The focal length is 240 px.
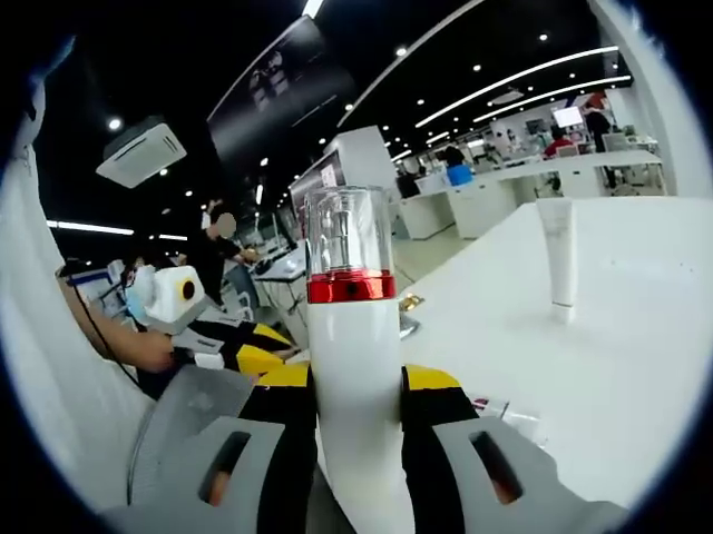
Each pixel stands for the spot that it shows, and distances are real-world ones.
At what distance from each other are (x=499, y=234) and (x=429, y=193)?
279.9 centimetres

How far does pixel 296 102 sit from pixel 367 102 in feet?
13.32

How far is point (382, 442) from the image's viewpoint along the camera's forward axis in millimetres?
81

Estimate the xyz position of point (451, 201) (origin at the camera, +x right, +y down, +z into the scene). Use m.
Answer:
(1.226, -0.802, 2.874)

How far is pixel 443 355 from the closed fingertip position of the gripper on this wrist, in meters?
0.25

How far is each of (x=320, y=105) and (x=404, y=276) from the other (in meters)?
2.31

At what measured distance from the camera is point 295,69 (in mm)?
487

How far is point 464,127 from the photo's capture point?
4.75 metres

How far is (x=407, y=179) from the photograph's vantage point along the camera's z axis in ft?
11.83

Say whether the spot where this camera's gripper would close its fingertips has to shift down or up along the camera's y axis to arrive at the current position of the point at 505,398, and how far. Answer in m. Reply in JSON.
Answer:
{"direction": "down", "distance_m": 0.105}

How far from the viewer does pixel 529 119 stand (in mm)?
3525

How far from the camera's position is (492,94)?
12.585ft

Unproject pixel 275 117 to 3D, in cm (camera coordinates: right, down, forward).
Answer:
(-25.4, -44.5, 58.9)

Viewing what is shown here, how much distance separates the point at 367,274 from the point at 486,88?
18.718 feet

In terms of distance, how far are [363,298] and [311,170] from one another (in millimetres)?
738

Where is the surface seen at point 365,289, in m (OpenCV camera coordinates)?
(0.003, 0.010, 0.090)

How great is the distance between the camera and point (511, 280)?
42.2 cm

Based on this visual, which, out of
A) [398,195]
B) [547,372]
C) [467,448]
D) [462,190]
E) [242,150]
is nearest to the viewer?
[467,448]

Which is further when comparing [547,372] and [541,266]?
[541,266]

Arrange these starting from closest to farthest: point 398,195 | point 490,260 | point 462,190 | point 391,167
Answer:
1. point 490,260
2. point 462,190
3. point 398,195
4. point 391,167

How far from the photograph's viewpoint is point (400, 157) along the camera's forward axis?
4.95m

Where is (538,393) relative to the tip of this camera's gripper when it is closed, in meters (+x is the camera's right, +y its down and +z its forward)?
(0.196, 0.096, 0.052)

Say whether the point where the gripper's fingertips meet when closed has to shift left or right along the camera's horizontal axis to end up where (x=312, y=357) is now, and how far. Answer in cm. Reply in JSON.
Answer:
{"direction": "left", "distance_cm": 3.1}

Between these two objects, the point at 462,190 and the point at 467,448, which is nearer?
the point at 467,448

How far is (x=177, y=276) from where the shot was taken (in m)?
0.20

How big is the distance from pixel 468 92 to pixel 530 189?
288.4 cm

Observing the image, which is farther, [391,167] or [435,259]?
[391,167]
